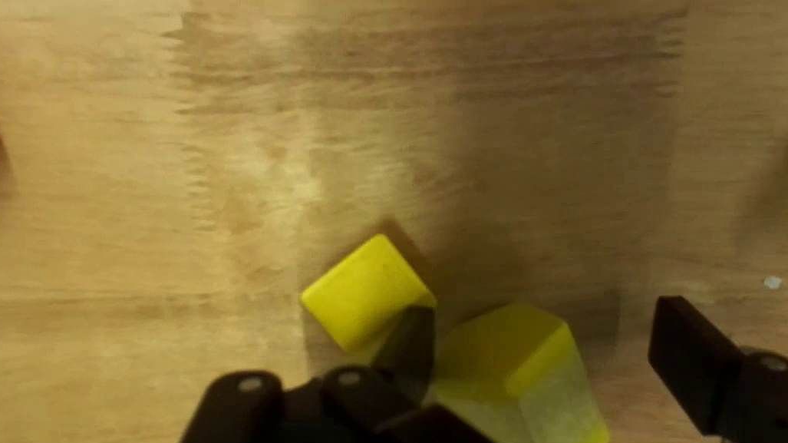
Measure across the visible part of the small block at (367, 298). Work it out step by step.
Real span ≈ 3.0 cm
Edge pixels: (326, 332), (411, 265)
Apparent span = √((411 − 326)² + (332 − 265)²) = 108 px
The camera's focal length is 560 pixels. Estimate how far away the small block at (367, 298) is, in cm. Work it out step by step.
Depth = focal length × real span / apparent span = 560 × 3.0 / 108 = 15.6 cm
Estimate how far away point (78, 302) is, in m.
0.170
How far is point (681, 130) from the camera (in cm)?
15.6
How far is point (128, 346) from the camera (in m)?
0.175
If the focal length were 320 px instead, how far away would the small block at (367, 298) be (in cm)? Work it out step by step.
Depth = focal length × real span / apparent span = 320 × 3.0 / 108 = 8.9 cm
